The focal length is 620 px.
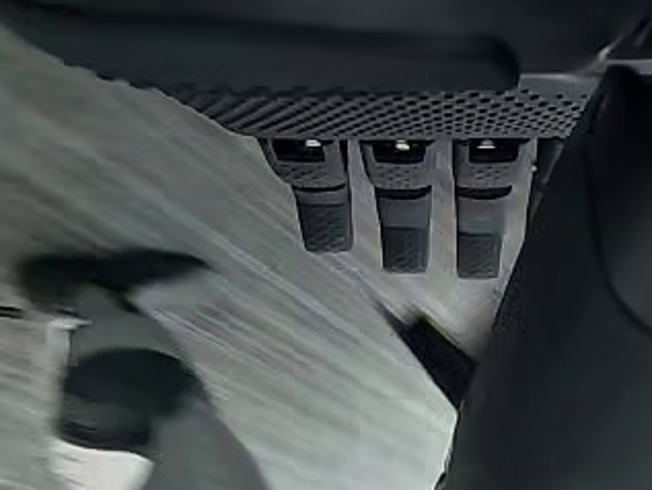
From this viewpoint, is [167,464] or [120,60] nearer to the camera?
[120,60]

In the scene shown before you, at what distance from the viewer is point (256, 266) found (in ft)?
2.699

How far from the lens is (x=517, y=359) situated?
0.065 metres

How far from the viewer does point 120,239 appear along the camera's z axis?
29.59 inches

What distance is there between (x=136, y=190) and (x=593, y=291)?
711mm

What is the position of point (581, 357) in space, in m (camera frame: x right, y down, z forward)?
(0.025, 0.011, 0.057)

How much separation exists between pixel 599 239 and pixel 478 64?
0.069 ft

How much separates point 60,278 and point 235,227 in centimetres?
18.9

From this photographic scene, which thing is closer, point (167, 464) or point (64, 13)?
point (64, 13)

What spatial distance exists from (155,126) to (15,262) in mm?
203

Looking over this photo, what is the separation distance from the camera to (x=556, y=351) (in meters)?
0.059

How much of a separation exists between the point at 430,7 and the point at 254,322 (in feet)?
2.707

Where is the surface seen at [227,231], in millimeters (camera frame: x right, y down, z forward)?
(-114, -15, 785)

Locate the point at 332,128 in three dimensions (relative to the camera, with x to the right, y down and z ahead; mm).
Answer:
(1, -19, 107)

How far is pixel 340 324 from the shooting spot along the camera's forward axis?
3.003ft

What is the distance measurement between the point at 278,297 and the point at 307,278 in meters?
0.044

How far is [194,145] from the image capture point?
72.0cm

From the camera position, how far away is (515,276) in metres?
0.066

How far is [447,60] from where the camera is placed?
0.060 m

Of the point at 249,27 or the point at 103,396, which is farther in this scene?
the point at 103,396

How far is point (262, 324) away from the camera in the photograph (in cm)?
87.0
